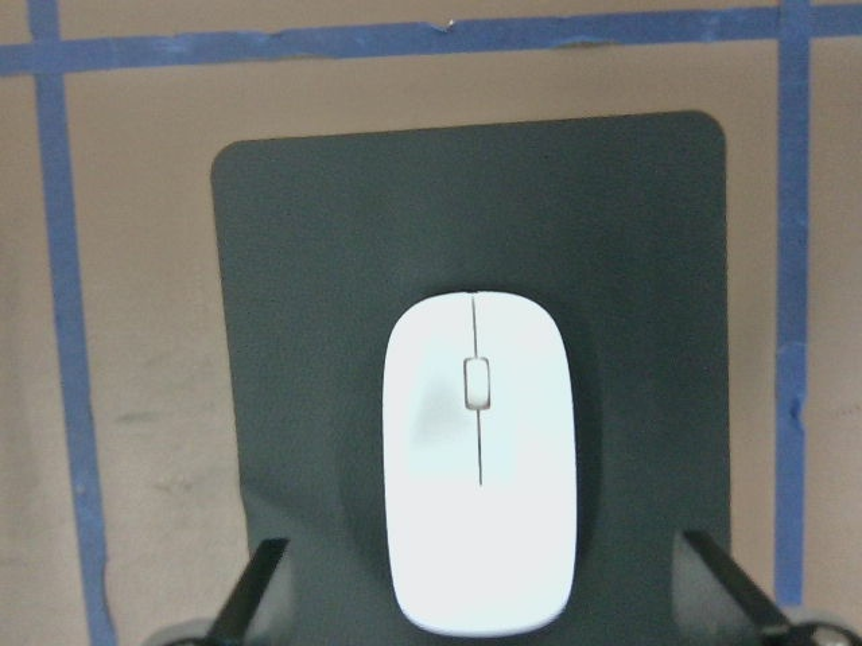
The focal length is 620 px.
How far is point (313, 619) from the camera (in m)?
0.22
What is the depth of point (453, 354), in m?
0.19
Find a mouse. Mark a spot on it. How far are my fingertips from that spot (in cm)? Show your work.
Where the fingertips would meet: at (481, 552), depth ≈ 16.0 cm
Mouse: at (480, 471), depth ≈ 18.7 cm
Ahead = object depth - fingertip depth = 18.7 - 16.0 = 2.7 cm
Right of the fingertips ≈ 0.2 cm
Down from the fingertips ≈ -1.4 cm
Distance = √(ahead² + right² + down²) = √(2.7² + 0.2² + (-1.4)²) = 3.0 cm
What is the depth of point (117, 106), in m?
0.20
